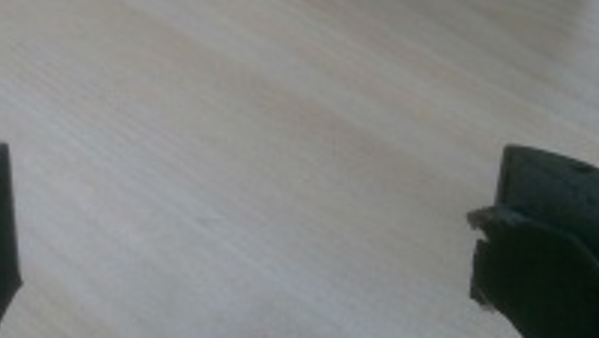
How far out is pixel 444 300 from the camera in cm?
15.4

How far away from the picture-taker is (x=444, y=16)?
0.672ft

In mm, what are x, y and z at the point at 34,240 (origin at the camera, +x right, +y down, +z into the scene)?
(-66, 18, 155)

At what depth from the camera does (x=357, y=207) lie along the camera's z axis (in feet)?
0.543

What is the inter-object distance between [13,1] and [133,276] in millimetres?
110

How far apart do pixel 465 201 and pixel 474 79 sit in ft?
0.135

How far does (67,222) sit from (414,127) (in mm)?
94

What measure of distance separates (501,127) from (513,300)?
93mm

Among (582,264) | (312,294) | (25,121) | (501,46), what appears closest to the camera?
(582,264)

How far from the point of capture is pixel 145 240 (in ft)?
0.515

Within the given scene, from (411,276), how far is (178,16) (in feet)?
0.347

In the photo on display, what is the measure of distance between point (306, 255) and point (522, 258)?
0.070 m

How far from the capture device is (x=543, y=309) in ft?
0.299

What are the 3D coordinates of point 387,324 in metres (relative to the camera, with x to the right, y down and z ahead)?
(0.018, 0.034, 0.150)

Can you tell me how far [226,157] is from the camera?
0.565ft

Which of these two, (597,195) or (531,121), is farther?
(531,121)

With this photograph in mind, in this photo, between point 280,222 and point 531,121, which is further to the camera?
point 531,121

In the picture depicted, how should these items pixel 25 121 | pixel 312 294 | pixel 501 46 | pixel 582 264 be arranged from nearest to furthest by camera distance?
pixel 582 264 < pixel 312 294 < pixel 25 121 < pixel 501 46

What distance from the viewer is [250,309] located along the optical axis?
14.9cm

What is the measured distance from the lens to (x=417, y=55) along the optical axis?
0.641 ft

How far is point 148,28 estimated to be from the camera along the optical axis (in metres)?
0.197

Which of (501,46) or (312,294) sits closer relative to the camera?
(312,294)

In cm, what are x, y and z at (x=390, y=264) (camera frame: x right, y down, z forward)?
(2.0, 2.2, 15.8)
